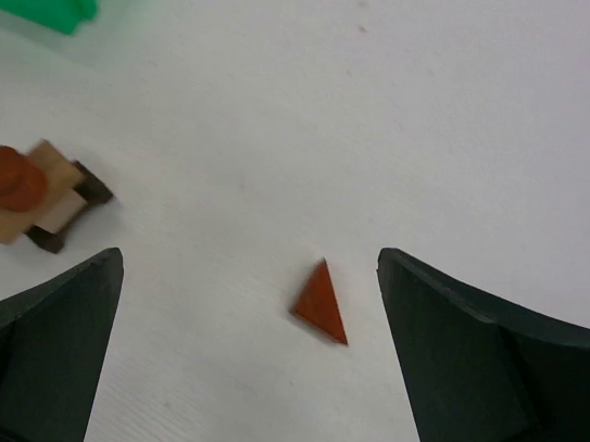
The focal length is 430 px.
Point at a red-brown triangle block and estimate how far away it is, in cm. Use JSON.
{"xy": [316, 307], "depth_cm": 28.9}
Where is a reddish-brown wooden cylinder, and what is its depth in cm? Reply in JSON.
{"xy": [2, 175], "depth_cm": 22.6}
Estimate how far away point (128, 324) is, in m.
0.282
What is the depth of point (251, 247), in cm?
30.0
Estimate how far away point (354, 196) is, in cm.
32.5
